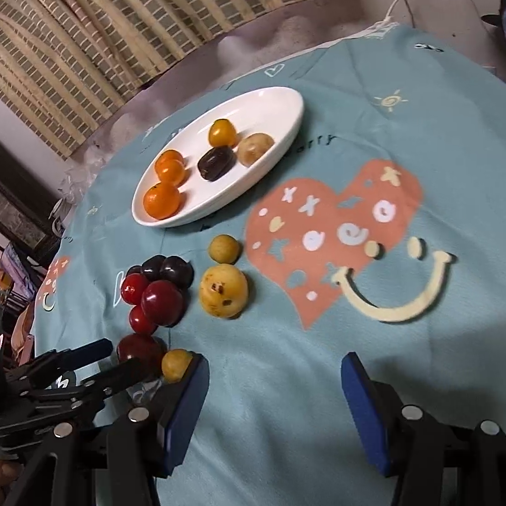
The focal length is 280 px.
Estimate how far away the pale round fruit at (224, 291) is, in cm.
19.7
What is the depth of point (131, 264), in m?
0.319
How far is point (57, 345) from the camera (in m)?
0.337
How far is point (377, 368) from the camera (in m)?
0.143
